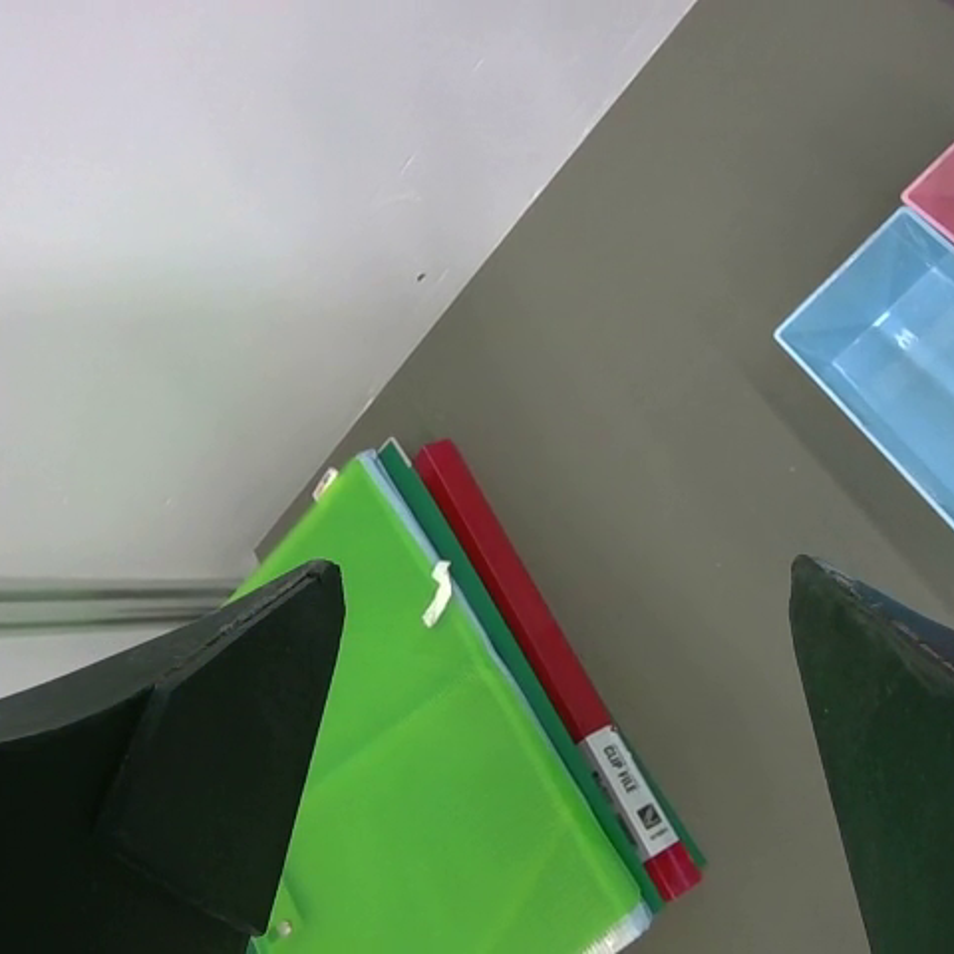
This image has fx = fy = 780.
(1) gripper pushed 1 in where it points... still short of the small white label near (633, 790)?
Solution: yes
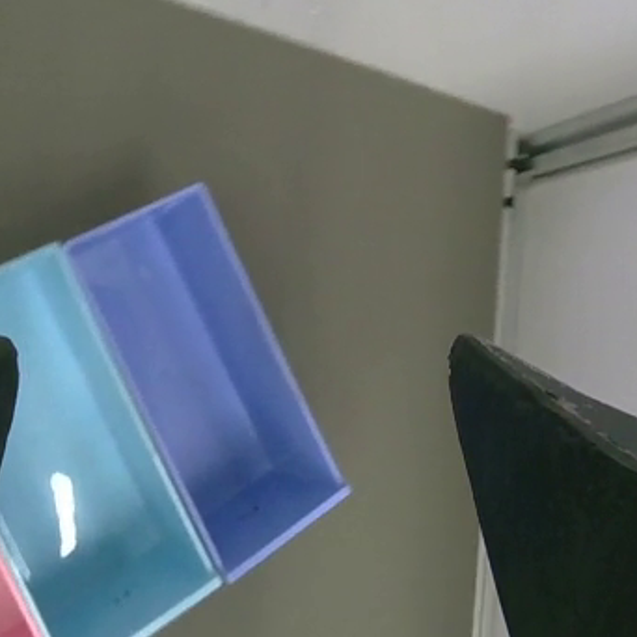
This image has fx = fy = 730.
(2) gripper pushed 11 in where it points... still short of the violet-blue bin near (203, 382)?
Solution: no
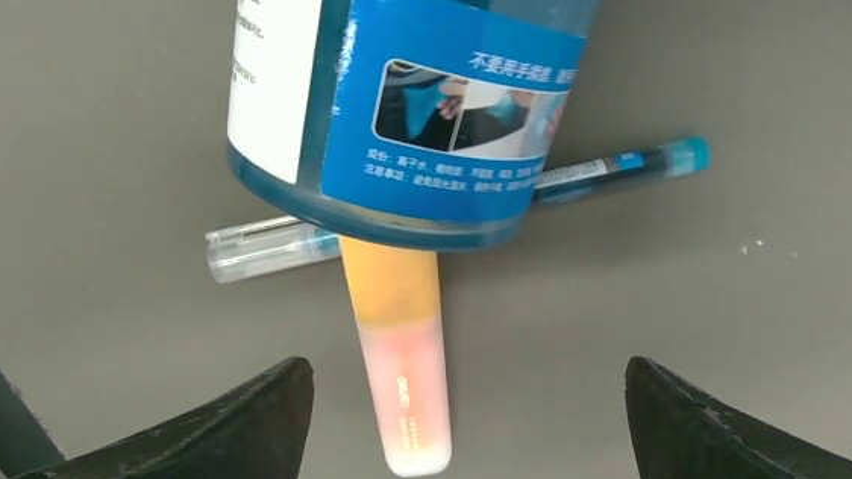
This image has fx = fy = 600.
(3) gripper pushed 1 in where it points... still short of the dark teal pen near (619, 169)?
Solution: yes
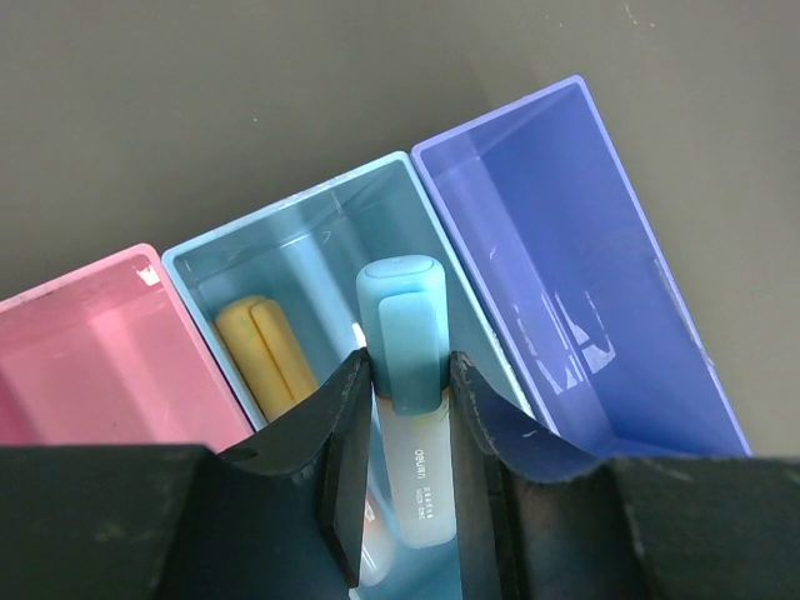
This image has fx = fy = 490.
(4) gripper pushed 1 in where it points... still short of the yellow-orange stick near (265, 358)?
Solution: no
